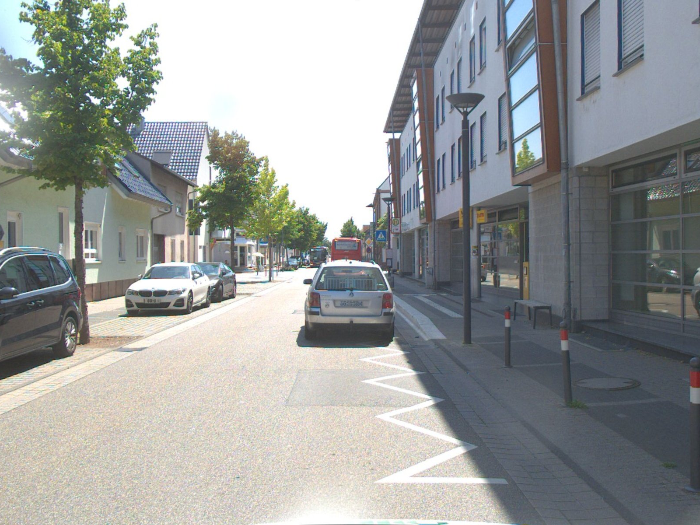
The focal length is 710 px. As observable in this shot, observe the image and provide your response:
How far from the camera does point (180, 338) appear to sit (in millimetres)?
14340

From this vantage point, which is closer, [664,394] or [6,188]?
[664,394]

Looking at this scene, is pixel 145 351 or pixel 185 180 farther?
pixel 185 180

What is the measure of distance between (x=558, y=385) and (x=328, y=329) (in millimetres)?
5030

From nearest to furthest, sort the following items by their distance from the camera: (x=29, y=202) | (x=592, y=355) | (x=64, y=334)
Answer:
(x=592, y=355) < (x=64, y=334) < (x=29, y=202)

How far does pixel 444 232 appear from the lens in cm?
3338

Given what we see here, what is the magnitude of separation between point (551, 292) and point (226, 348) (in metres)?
7.09

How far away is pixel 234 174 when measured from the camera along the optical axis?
1234 inches

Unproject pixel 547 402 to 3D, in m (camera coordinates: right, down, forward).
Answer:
(2.13, 1.44, 7.62)

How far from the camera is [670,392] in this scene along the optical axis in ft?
25.0

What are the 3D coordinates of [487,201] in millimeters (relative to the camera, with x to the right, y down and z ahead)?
(4376, -1844, 22416)

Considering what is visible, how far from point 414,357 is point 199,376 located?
11.5ft

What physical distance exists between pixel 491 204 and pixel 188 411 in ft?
59.4

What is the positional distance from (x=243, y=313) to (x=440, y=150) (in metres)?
14.7

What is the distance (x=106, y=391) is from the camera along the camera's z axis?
28.3 feet

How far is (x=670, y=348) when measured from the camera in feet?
32.7

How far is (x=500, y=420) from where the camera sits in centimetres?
699

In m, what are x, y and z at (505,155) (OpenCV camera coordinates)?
(4.25, -2.78, 19.25)

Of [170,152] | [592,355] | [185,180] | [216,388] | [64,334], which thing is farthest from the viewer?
[170,152]

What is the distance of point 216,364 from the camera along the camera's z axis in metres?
10.5

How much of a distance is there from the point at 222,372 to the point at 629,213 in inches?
319

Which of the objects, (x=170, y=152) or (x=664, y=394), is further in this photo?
(x=170, y=152)

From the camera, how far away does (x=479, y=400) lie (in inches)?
312
